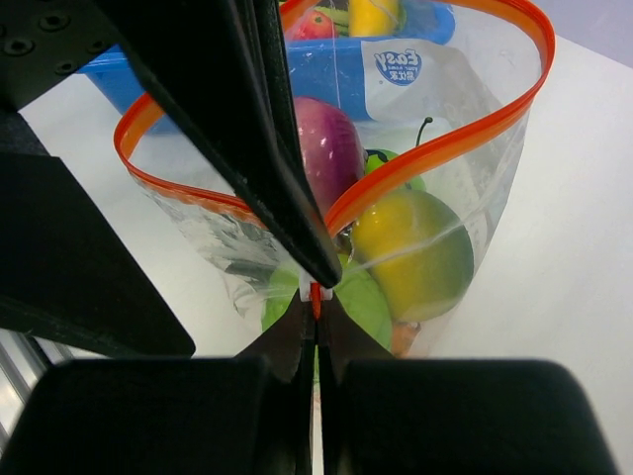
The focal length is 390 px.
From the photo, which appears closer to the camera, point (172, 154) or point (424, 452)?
point (424, 452)

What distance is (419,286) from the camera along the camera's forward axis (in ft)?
0.674

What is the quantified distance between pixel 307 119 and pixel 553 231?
0.314m

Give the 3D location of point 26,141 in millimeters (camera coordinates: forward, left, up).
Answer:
(95, 73, 25)

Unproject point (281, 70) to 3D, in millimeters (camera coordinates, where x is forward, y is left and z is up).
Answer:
(94, 9, 42)

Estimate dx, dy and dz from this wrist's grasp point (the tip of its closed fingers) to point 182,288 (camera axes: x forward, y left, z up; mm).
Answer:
(227, 132, -26)

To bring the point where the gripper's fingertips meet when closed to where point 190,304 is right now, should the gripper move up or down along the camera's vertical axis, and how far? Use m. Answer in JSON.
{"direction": "down", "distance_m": 0.040}

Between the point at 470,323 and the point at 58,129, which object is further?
the point at 58,129

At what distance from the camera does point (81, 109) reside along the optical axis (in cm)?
49.6

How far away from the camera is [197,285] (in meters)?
0.377

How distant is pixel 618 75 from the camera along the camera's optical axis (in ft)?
1.651

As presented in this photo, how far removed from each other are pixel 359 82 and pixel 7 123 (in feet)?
1.136

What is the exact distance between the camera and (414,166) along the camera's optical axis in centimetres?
13.7

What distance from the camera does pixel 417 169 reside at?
0.139 meters

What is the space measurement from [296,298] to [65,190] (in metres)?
0.071

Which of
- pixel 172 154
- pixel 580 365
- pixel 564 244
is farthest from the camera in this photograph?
pixel 172 154

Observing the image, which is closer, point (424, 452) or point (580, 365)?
point (424, 452)

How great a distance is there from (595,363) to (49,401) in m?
0.413

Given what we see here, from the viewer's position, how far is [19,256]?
7.6 centimetres

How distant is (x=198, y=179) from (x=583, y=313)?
414 mm

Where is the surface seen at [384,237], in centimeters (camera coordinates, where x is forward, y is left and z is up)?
(20.4, -3.3, 0.3)

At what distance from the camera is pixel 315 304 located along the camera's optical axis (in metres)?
0.120

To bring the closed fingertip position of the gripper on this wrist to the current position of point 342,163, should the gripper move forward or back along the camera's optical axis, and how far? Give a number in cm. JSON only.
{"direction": "forward", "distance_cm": 6.2}

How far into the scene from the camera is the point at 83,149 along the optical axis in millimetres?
463

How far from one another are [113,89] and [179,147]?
0.093 m

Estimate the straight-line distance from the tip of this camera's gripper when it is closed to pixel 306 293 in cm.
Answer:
2.0

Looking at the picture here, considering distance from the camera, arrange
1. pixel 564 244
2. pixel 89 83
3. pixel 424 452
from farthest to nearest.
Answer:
pixel 89 83 > pixel 564 244 > pixel 424 452
